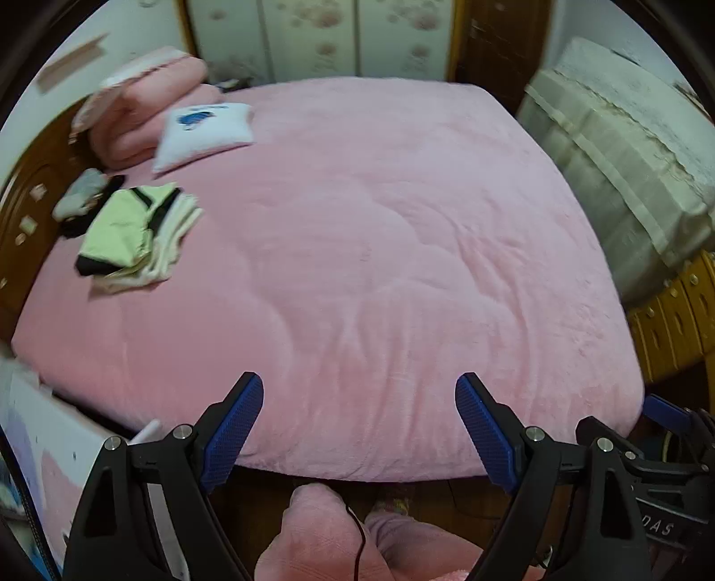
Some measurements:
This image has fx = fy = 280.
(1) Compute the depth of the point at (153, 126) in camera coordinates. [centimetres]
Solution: Approximately 75.4 cm.
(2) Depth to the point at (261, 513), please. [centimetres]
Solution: Looks like 80.2 cm.
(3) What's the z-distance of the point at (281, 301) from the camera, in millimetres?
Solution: The point at (281, 301) sits about 499 mm away.
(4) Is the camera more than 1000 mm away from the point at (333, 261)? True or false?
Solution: False.
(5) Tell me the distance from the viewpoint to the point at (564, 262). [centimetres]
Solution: 51.7 cm or so.
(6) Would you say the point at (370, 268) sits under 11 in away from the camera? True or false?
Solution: False.
